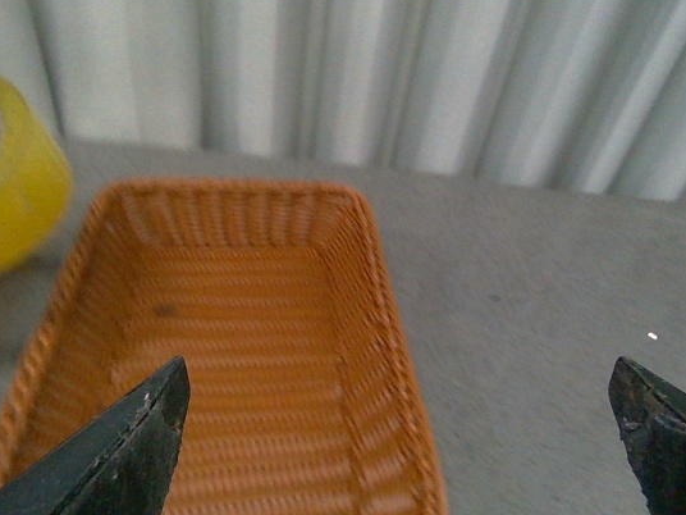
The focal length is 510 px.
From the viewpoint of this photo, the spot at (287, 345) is 15.9 in away.
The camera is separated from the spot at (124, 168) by 22.2 in.
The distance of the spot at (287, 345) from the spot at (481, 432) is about 6.4 in.
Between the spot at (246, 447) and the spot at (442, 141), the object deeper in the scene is the spot at (442, 141).
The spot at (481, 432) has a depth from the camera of 15.2 in.
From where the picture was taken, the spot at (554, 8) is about 23.2 in away.
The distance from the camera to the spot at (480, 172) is 28.9 in.
